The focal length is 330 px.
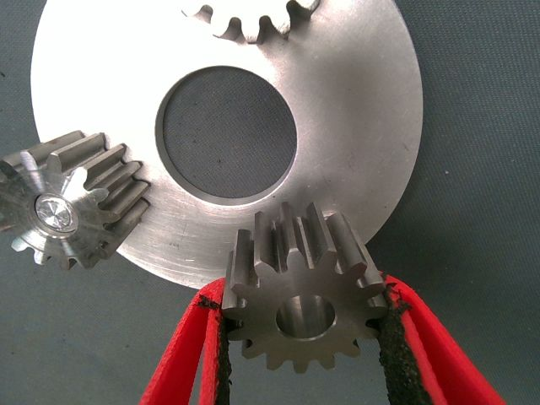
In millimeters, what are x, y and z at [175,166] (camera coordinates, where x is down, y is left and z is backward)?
(-12, 39, -127)

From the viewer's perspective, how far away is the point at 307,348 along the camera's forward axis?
3.36 inches

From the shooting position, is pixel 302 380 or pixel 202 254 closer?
pixel 202 254

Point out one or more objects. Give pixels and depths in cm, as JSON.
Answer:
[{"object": "plate", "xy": [363, 126], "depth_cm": 11.3}, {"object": "smaller gear", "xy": [304, 291], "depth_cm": 7.8}]

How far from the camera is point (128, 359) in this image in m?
0.173

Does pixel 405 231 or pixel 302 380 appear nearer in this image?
pixel 405 231

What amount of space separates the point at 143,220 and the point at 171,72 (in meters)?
0.058

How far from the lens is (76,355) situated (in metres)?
0.173

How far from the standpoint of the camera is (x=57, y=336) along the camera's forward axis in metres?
0.168

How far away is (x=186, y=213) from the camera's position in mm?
128

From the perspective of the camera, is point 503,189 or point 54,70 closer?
point 54,70

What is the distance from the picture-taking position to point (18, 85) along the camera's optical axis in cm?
11.5

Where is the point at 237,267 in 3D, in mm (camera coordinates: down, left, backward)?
(17, 9, -81)

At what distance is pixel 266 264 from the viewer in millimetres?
75

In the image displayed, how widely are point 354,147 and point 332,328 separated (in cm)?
6.3

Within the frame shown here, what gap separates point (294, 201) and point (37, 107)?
3.82 inches

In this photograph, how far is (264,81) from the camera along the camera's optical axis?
0.114 metres

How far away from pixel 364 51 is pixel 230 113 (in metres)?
0.050
